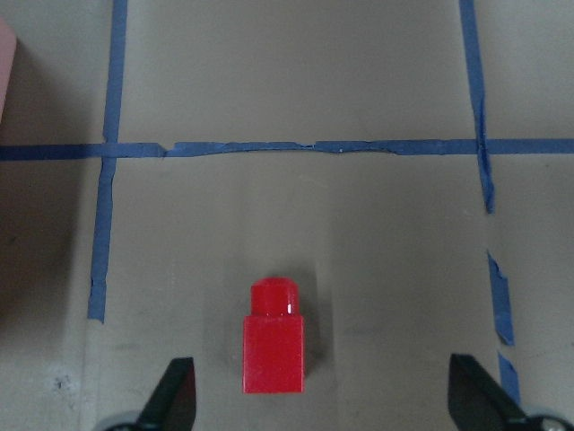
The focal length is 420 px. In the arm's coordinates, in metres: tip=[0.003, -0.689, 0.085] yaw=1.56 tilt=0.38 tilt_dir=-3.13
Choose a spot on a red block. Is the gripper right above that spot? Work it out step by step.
Red block: at (273, 325)
Where the gripper would land: (312, 354)
Offset right in the picture ≈ -0.020 m
Offset up in the picture ≈ 0.016 m
Picture right, in the arm's axes = (cos(yaw), sin(yaw)) = (cos(1.56), sin(1.56)) = (0.011, 1.000)
Picture up, in the arm's axes = (-sin(yaw), cos(yaw)) = (-1.000, 0.011)
Move = offset right × picture right + offset up × picture up = -0.020 × (0.011, 1.000) + 0.016 × (-1.000, 0.011) = (-0.016, -0.020) m
Goal = tip + move = (0.003, -0.689) + (-0.016, -0.020) = (-0.013, -0.709) m
Length of the move = √((-0.016)² + (-0.020)²) = 0.026 m
Lined up (within 0.02 m)? 0.026 ≥ 0.02, so no
